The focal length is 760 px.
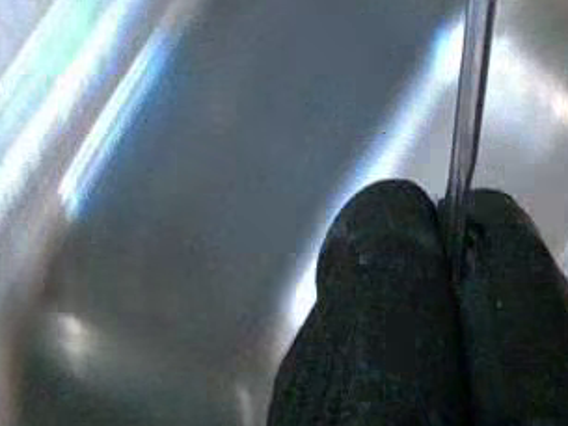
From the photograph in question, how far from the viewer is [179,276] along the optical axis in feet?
1.274

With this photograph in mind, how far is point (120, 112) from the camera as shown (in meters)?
0.367

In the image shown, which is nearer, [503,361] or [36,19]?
[503,361]

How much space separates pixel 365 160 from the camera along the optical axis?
0.422m

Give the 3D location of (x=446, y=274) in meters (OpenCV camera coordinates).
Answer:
(0.016, 0.006, 0.076)

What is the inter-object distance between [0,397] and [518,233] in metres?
0.299

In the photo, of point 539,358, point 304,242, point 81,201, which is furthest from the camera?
point 304,242

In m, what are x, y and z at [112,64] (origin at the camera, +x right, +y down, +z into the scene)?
(-0.089, -0.078, 0.401)

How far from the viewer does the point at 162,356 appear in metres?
0.375

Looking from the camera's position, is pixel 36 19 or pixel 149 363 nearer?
pixel 149 363

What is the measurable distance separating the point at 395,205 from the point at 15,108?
0.374m

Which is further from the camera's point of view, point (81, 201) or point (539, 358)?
point (81, 201)

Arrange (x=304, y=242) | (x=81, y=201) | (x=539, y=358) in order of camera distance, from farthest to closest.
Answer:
(x=304, y=242) → (x=81, y=201) → (x=539, y=358)

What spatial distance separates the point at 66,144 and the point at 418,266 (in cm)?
34.7

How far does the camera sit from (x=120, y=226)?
37.3cm

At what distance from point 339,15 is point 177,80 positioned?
9.2 cm

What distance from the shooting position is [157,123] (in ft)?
1.213

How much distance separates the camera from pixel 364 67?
0.406 meters

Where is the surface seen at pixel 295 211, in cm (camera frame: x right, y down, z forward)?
(0.7, -0.1, 41.4)

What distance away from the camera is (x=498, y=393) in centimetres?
6.2

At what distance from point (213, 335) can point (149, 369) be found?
4.0 centimetres

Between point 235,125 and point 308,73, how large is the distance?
1.87 inches

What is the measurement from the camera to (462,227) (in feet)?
0.270
